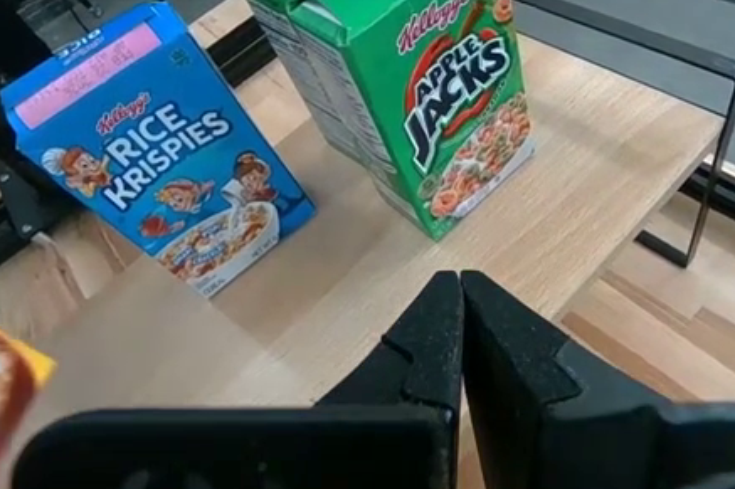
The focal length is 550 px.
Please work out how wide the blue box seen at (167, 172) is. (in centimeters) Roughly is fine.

7 centimeters

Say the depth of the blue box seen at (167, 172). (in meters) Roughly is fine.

0.23 meters

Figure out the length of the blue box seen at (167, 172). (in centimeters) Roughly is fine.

13 centimeters

